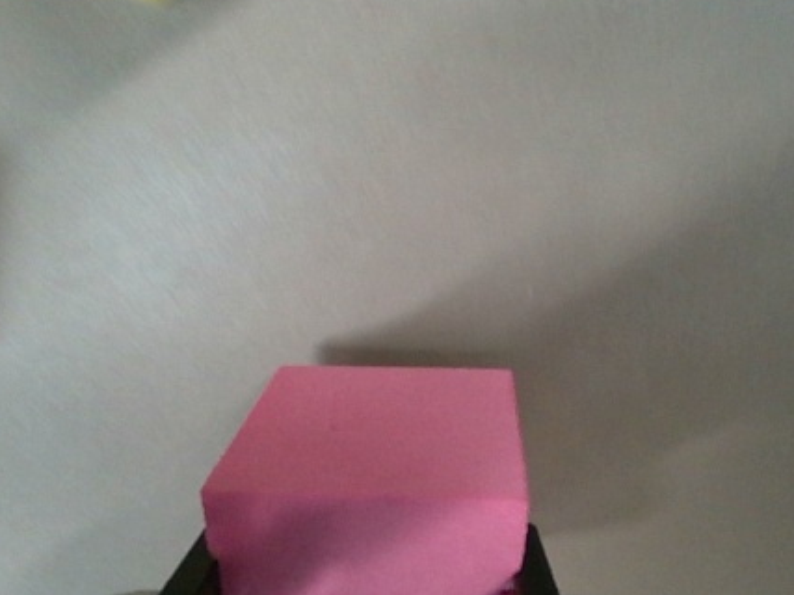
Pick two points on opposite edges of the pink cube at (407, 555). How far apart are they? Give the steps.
Actual span: about 5.6 cm
Edge pixels: (218, 555), (521, 555)
Apparent span = 521 - 218 = 303 px
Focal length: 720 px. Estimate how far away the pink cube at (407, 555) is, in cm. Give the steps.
Distance from the camera = focal length * actual span / apparent span = 720 * 5.6 / 303 = 13.3 cm
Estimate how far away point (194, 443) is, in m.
0.211
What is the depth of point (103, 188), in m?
0.193
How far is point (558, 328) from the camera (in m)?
0.192
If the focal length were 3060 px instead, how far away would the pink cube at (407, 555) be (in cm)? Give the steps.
Distance from the camera = focal length * actual span / apparent span = 3060 * 5.6 / 303 = 56.6 cm
